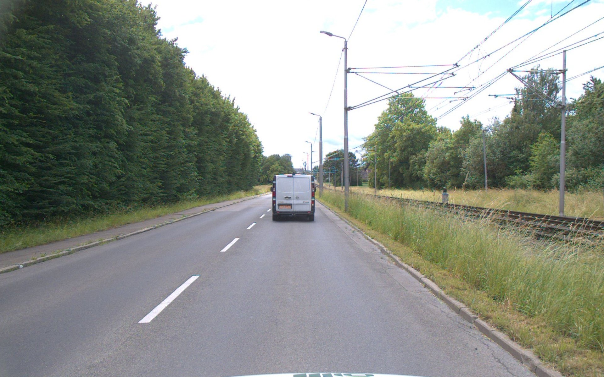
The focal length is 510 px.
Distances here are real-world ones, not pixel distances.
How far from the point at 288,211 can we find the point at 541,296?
15599 mm

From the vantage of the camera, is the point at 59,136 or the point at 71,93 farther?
the point at 71,93

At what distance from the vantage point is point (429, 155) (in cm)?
7498

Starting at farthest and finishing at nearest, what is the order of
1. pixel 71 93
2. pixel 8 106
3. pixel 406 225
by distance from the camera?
pixel 71 93, pixel 8 106, pixel 406 225

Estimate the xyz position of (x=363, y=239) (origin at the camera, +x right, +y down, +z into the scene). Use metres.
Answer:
(1.62, 1.48, 14.47)

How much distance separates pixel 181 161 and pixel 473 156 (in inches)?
1462

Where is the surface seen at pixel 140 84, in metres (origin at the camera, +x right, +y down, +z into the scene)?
(-9.61, -5.59, 29.34)

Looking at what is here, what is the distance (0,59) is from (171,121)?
77.2ft

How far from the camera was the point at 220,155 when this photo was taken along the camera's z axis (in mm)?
59365

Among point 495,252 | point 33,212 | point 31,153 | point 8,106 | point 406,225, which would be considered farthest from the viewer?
point 33,212

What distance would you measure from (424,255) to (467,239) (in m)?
2.37

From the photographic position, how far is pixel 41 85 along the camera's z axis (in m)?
17.6

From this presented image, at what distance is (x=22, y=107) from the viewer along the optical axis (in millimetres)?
16804

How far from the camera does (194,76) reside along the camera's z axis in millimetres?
47710

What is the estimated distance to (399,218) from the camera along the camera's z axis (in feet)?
44.8

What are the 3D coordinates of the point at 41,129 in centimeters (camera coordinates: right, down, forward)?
(-887, -179, 1697)

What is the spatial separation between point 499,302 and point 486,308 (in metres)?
0.47

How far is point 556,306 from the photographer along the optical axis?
5314 mm

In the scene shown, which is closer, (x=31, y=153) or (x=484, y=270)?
(x=484, y=270)

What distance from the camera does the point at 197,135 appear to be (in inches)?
1875

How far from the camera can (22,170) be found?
1636 centimetres

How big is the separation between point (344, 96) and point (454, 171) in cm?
4843

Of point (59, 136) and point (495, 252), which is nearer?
point (495, 252)
